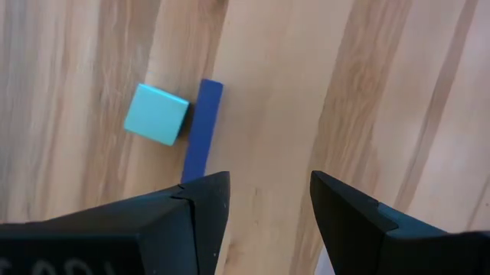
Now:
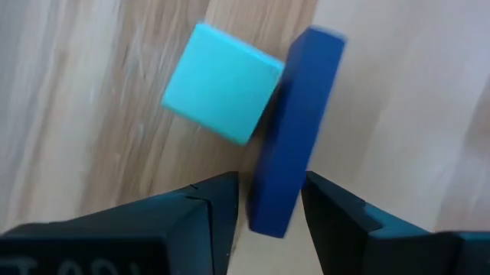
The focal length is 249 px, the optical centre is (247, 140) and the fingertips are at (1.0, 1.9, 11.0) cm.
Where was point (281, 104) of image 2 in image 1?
[191, 122]
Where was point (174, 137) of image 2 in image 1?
[136, 142]
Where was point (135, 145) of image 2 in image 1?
[112, 148]
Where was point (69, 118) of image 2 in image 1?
[68, 138]
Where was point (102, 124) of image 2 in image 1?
[90, 138]
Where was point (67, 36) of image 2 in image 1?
[62, 88]
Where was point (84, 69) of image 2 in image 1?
[75, 107]
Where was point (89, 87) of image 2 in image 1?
[79, 118]
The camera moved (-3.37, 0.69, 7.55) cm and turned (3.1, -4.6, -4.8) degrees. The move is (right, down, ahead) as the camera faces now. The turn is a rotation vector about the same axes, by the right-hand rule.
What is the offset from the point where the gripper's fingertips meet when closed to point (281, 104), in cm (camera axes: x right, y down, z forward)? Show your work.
Same point in image 1: (191, 122)
Lens distortion: small
With the camera's turn undone = (191, 122) rotated by (-3.1, 4.6, 4.8) degrees = (213, 132)
Disparity in x = 213 − 281 = -68 px
Pixels from centre = 213 − 247 = -34 px
Depth = (focal length × move right − pixels from centre × move ahead) ÷ disparity = (249 × (-3.37) − (-34) × 7.55) ÷ (-68) = (-839.13 − (-256.7)) ÷ (-68) = -582.43 ÷ (-68) = 8.6 cm
Right of the camera = (x − centre x) × depth ÷ focal length = (281 − 247) × 8.6 ÷ 249 = 1.2 cm
Down from the camera = (y − centre y) × depth ÷ focal length = (104 − 140) × 8.6 ÷ 249 = -1.2 cm
From the fingertips = (right, down, depth) − fingertips = (1.2, -1.2, 8.6) − (1.0, 1.9, 11.0) = (0.2, -3.1, -2.4) cm
Between the fingers? no
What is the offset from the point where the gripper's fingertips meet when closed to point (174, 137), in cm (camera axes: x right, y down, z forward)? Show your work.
Same point in image 1: (136, 142)
Lens distortion: small
With the camera's turn undone = (136, 142) rotated by (-3.1, 4.6, 4.8) degrees = (159, 147)
Disparity in x = 159 − 174 = -15 px
Pixels from centre = 159 − 247 = -88 px
Depth = (focal length × move right − pixels from centre × move ahead) ÷ disparity = (249 × (-3.37) − (-88) × 7.55) ÷ (-15) = (-839.13 − (-664.4)) ÷ (-15) = -174.73 ÷ (-15) = 11.6 cm
Right of the camera = (x − centre x) × depth ÷ focal length = (174 − 247) × 11.6 ÷ 249 = -3.4 cm
Down from the camera = (y − centre y) × depth ÷ focal length = (137 − 140) × 11.6 ÷ 249 = -0.1 cm
From the fingertips = (right, down, depth) − fingertips = (-3.4, -0.1, 11.6) − (1.0, 1.9, 11.0) = (-4.4, -2.0, 0.6) cm
Between the fingers? maybe
